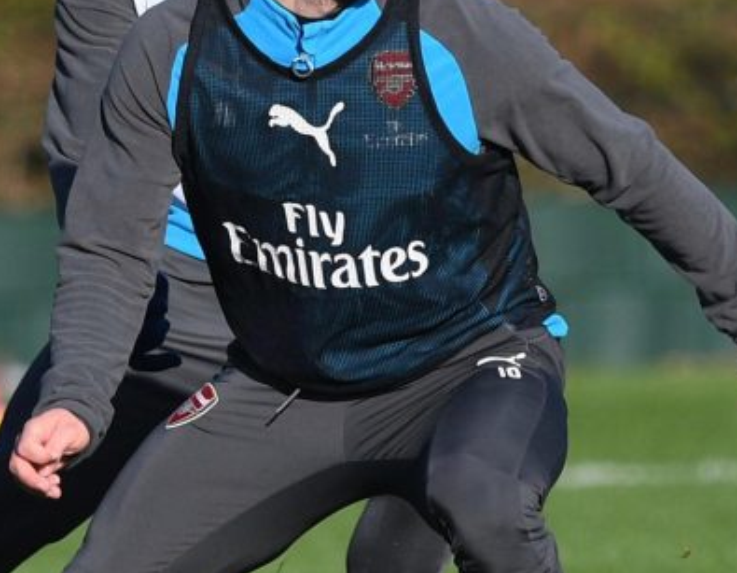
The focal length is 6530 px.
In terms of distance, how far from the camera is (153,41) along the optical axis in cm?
1169

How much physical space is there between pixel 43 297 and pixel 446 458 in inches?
1176

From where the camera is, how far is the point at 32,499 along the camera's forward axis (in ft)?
42.5

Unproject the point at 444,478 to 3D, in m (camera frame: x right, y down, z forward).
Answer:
(0.13, 0.34, 11.48)

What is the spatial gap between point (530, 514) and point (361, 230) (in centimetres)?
59

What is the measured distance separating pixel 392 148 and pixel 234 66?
329mm

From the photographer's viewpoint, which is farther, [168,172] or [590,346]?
[590,346]

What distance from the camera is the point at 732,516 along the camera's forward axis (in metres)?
26.6

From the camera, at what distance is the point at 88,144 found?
11.8 meters

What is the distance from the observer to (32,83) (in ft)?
143

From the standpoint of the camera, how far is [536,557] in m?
11.6

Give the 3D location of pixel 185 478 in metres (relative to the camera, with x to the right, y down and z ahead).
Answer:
(-0.33, 0.35, 11.92)

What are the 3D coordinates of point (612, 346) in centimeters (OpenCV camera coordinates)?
(157, 38, 4196)

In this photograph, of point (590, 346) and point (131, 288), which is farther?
point (590, 346)

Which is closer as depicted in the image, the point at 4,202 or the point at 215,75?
the point at 215,75

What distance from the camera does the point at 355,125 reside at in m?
11.5

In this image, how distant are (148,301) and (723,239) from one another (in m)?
1.14

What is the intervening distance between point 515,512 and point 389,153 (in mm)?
673

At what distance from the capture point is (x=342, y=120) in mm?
11478

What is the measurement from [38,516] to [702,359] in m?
29.4

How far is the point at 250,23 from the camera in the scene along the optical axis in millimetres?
11580
